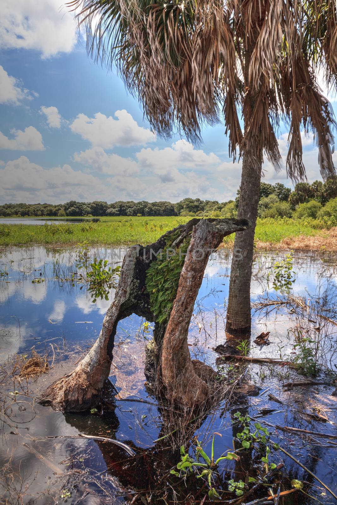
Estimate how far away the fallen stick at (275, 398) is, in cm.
395.0
